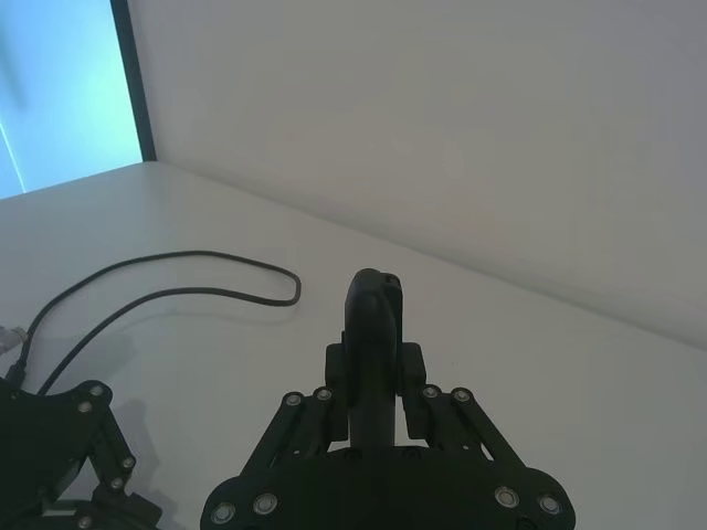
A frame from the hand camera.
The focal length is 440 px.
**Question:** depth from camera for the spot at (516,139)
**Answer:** Looks like 41.0 cm.

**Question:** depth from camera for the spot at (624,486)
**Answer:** Looks like 26.9 cm.

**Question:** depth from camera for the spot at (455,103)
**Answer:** Looks like 42.8 cm.

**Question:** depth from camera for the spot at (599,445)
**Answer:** Looks like 29.4 cm.

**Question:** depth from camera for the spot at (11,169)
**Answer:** Looks like 124.3 cm.

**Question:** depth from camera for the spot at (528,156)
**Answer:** Looks like 41.0 cm.

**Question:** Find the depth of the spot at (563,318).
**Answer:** Somewhere near 41.4 cm.

